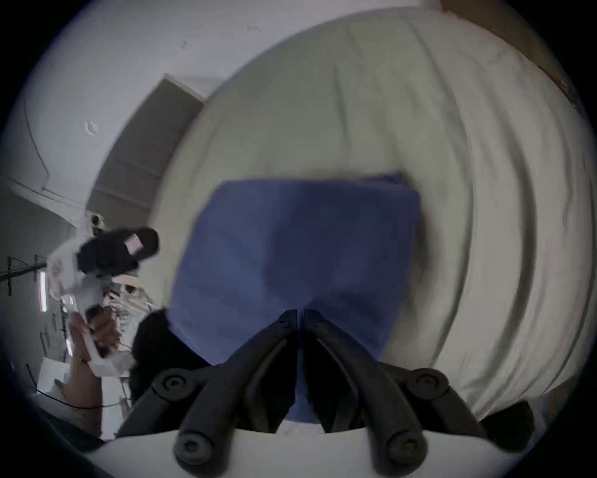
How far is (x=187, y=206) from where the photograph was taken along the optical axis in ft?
1.003

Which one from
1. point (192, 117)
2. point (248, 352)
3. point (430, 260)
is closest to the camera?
point (248, 352)

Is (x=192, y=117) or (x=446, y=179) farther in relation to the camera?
(x=192, y=117)

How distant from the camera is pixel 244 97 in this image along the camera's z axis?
31.6 centimetres

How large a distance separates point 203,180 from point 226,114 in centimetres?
20.8

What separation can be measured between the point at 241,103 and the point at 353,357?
0.464 m

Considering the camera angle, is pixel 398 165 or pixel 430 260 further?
pixel 398 165

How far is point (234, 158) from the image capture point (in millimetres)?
245

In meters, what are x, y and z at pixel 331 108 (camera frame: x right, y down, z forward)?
(0.038, -0.151, 0.165)

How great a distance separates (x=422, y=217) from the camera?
10.0 centimetres

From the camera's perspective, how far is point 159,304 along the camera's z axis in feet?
1.060

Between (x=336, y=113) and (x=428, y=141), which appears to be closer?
(x=428, y=141)

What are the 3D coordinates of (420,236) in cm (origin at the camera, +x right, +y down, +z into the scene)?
(8.1, -0.2, 9.9)

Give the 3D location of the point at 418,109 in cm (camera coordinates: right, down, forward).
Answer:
(11.3, -12.2, 11.0)

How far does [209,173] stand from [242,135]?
0.090m

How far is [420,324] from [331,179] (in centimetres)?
13.0

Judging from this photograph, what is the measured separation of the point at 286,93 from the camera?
225 mm

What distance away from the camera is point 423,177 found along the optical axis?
0.103 meters

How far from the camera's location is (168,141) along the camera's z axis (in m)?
0.676

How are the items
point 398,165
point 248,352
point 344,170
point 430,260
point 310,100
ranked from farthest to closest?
point 310,100 → point 344,170 → point 398,165 → point 430,260 → point 248,352

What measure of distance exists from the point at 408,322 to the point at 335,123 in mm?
190

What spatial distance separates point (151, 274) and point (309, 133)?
1.709 ft

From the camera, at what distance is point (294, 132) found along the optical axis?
0.610 ft
